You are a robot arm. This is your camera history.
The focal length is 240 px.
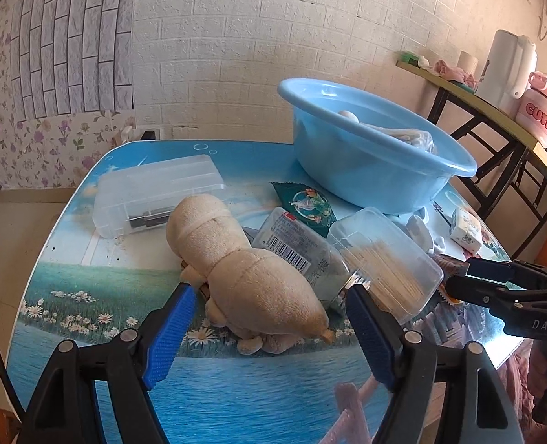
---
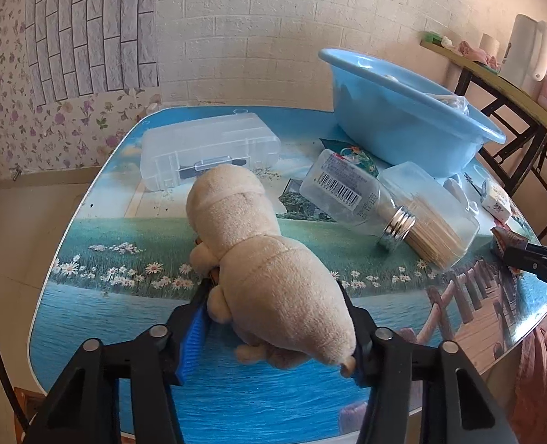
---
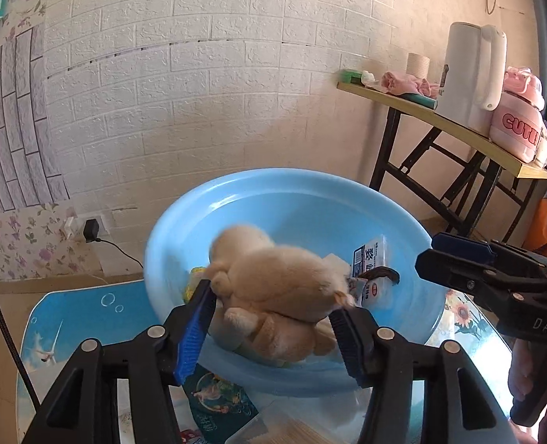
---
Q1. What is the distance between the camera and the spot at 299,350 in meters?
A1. 0.096 m

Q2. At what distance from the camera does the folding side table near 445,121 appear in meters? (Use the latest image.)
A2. 0.338 m

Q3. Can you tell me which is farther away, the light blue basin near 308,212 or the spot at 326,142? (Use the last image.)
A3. The spot at 326,142

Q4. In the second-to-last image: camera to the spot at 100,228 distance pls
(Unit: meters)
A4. 0.146 m

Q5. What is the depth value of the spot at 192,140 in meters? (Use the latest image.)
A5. 0.624 m

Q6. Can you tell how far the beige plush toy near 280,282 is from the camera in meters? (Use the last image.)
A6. 0.103 m

